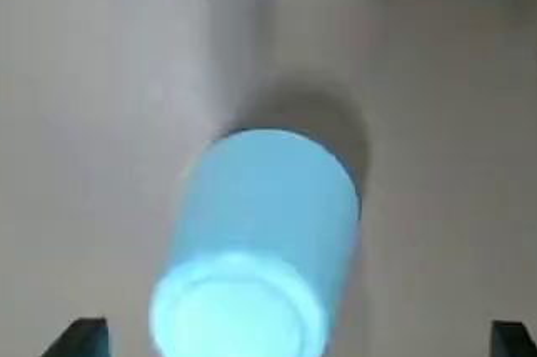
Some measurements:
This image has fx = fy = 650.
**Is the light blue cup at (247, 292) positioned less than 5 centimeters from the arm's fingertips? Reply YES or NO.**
YES.

